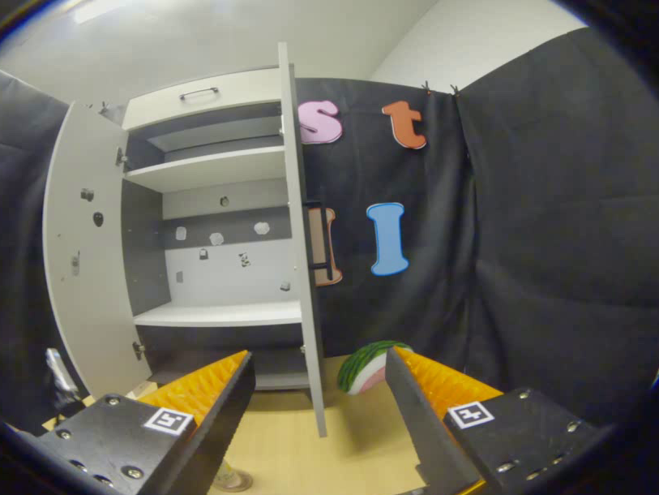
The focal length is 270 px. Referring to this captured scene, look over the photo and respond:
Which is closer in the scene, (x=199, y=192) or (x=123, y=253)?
(x=123, y=253)

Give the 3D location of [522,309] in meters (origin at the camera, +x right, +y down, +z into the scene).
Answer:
(0.785, 0.282, 0.813)

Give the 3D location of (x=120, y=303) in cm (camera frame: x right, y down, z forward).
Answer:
(-51.2, 15.8, 47.4)

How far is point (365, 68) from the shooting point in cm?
218.9

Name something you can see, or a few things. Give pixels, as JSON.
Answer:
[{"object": "wooden tabletop", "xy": [314, 451]}]

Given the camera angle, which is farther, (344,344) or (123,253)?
(344,344)

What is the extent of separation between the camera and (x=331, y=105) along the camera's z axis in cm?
95.4

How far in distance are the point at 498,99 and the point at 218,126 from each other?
117.7cm

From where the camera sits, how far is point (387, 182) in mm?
995

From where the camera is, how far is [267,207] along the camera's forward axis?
2.754 feet

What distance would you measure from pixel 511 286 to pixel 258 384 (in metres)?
1.034

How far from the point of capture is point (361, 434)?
0.525m

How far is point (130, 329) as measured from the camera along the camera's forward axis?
1.620 feet

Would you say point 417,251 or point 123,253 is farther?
point 417,251

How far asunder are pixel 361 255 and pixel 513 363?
0.868 m

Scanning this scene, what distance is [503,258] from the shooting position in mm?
923

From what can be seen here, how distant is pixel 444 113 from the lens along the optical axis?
1050mm

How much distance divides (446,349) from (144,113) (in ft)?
5.138
